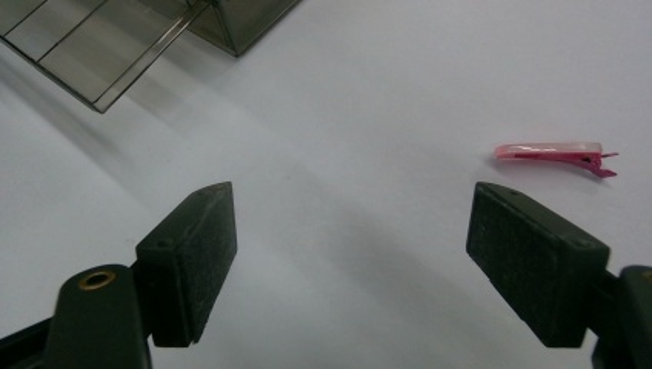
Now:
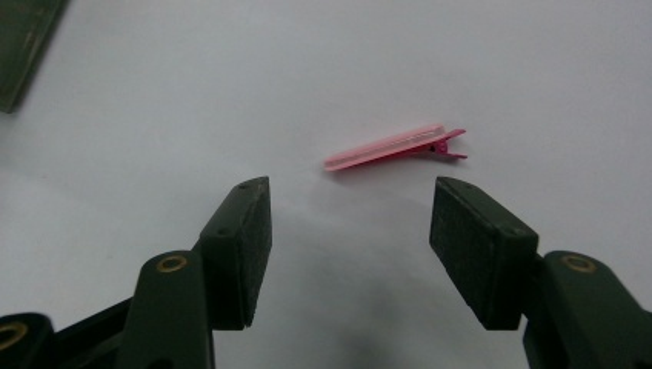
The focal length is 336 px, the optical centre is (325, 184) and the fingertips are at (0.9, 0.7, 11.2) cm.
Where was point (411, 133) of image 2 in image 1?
[569, 144]
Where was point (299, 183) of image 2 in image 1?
[464, 163]
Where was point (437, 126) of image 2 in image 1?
[591, 146]
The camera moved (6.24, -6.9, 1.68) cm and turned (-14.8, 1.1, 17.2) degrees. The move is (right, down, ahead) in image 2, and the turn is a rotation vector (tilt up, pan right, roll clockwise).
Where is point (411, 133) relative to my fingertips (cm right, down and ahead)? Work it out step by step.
Same point in image 1: (569, 144)
Lens distortion: small
Corrected for the turn = (569, 144) rotated by (14.8, -1.1, -17.2) degrees = (544, -25)
Parallax in y = -25 - 133 = -158 px
Pixels from centre = -25 - 184 = -209 px
Depth = (focal length · move down - pixels from centre · move ahead) / parallax = (336 · (-6.9) - (-209) · 1.68) / (-158) = (-2318.4 - (-351.12)) / (-158) = -1967.28 / (-158) = 12.5 cm
Right of the camera = (x - centre x) · depth / focal length = (411 - 325) · 12.5 / 336 = 3.2 cm
Down from the camera = (y - centre y) · depth / focal length = (133 - 184) · 12.5 / 336 = -1.9 cm
Offset = (right, down, depth) - fingertips = (3.2, -1.9, 12.5) - (0.9, 0.7, 11.2) = (2.3, -2.6, 1.3) cm
Between the fingers? no
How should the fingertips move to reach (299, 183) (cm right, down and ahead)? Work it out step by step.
Same point in image 1: (464, 163)
Lens distortion: small
Corrected for the turn = (464, 163) rotated by (14.8, -1.1, -17.2) degrees = (439, 31)
Parallax in y = 31 - 183 = -152 px
Pixels from centre = 31 - 184 = -153 px
Depth = (focal length · move down - pixels from centre · move ahead) / parallax = (336 · (-6.9) - (-153) · 1.68) / (-152) = (-2318.4 - (-257.04)) / (-152) = -2061.36 / (-152) = 13.6 cm
Right of the camera = (x - centre x) · depth / focal length = (299 - 325) · 13.6 / 336 = -1.1 cm
Down from the camera = (y - centre y) · depth / focal length = (183 - 184) · 13.6 / 336 = 0.0 cm
Offset = (right, down, depth) - fingertips = (-1.1, 0.0, 13.6) - (0.9, 0.7, 11.2) = (-2.0, -0.7, 2.4) cm
Between the fingers? no
